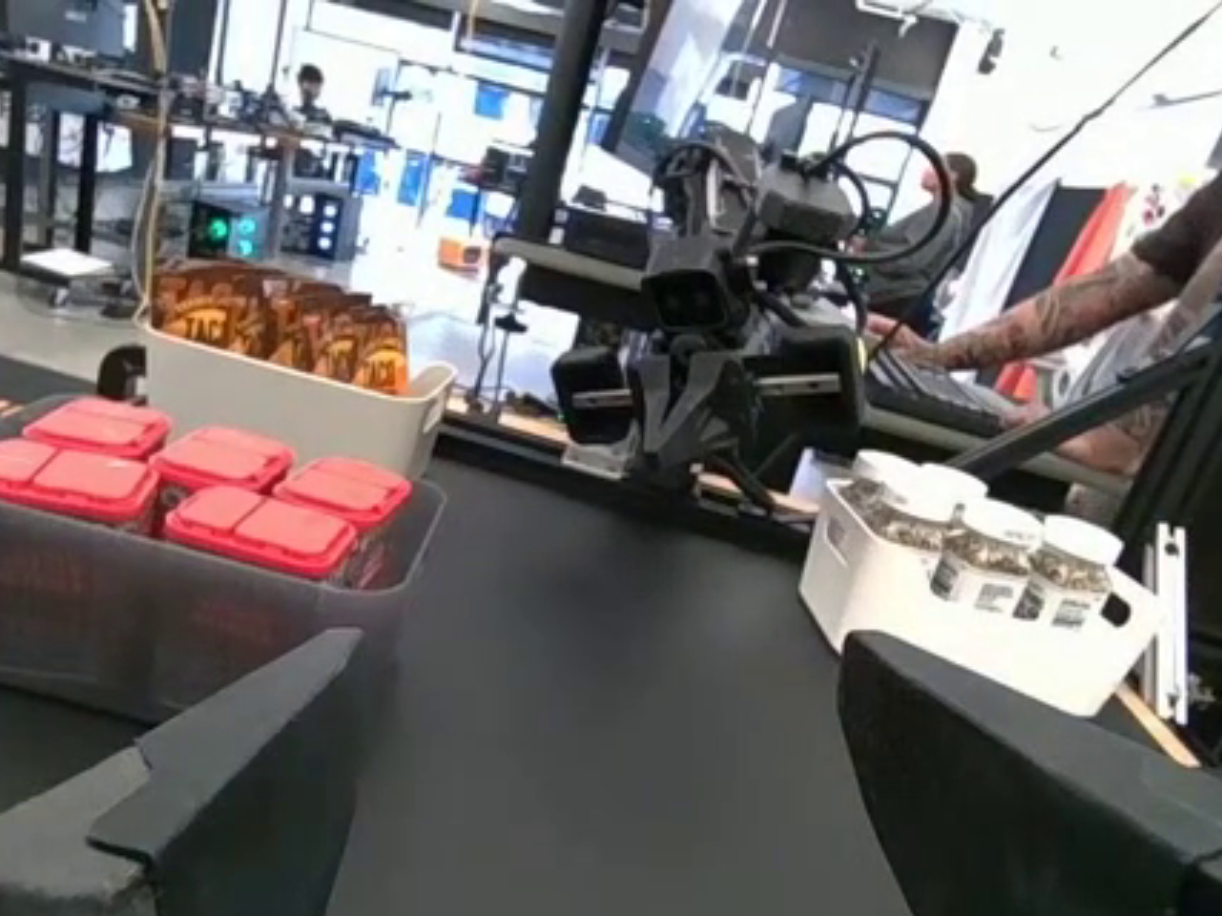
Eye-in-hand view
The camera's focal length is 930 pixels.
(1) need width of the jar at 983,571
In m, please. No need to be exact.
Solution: approximately 0.05 meters
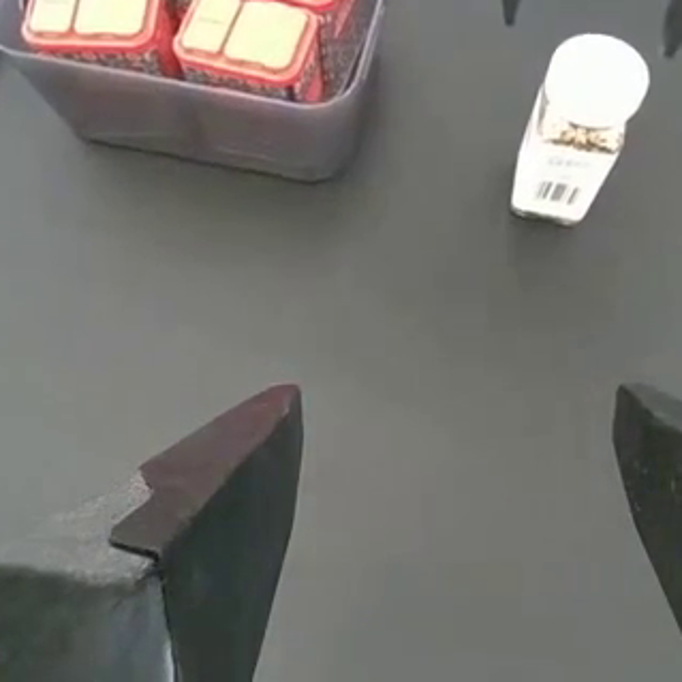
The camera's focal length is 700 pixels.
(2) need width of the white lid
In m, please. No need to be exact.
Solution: approximately 0.04 meters
